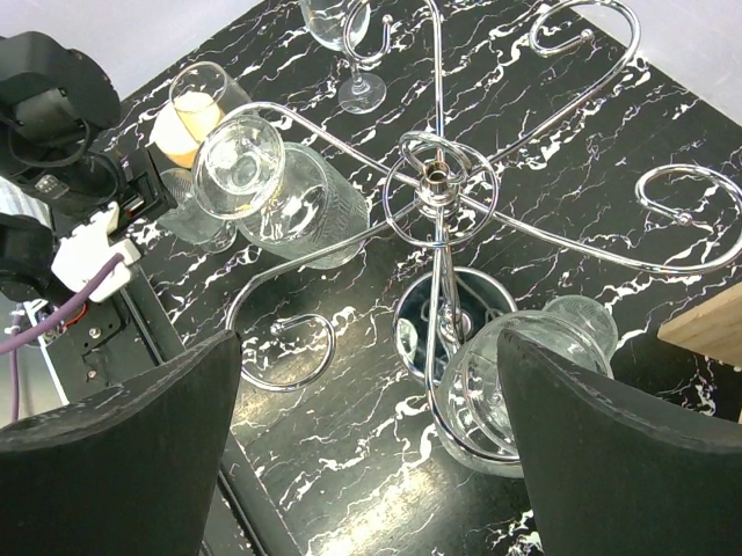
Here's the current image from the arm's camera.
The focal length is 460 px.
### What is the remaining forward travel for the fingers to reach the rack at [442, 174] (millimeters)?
93

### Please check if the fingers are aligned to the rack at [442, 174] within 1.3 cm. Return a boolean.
False

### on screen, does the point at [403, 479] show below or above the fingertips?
Below

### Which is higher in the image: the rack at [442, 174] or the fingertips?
The rack at [442, 174]

